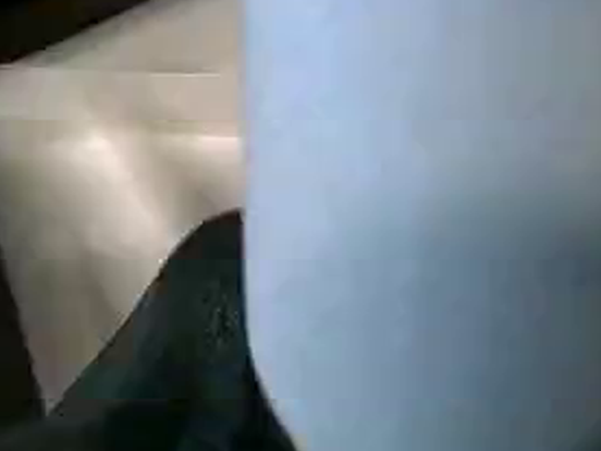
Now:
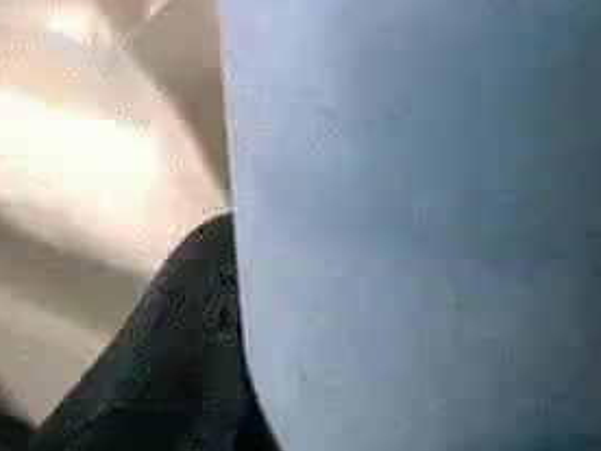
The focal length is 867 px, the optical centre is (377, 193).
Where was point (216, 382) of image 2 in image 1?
on the gripper
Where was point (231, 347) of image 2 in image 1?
on the gripper
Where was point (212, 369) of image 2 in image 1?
on the gripper
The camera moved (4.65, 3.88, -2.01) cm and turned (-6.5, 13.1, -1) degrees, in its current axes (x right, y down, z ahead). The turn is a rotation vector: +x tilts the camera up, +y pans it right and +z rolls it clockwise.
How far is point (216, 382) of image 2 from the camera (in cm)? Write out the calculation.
Same point in image 1: it moves with the camera, so can't triangulate
Estimated depth ≈ 6.8 cm
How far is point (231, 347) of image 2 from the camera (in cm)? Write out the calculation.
Same point in image 1: it moves with the camera, so can't triangulate
Estimated depth ≈ 7.2 cm
